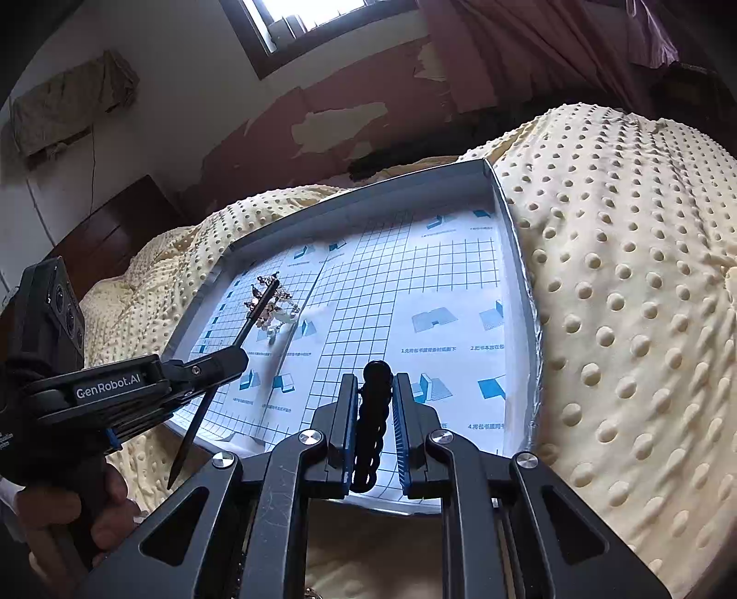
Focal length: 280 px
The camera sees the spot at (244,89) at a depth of 30.9 inches.
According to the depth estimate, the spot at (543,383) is 4.7 inches from the camera.
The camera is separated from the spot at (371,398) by 4.2 inches.
